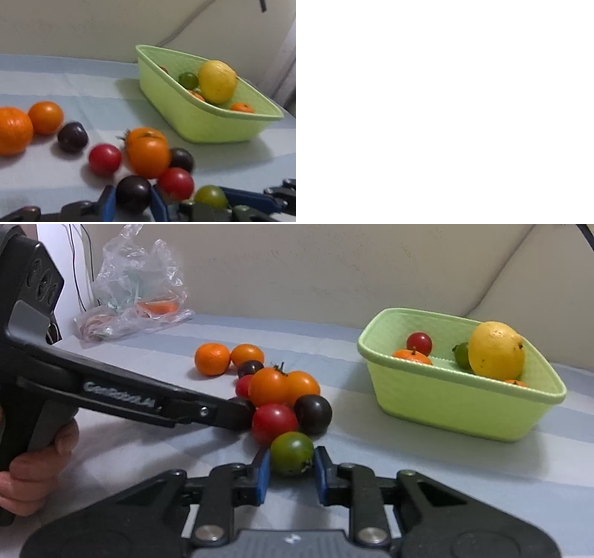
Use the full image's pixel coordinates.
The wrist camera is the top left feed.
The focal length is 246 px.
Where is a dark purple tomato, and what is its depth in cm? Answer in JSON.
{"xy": [133, 198], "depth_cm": 14.1}
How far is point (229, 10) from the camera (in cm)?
44.1
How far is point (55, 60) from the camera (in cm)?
33.3
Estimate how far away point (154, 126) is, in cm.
26.8
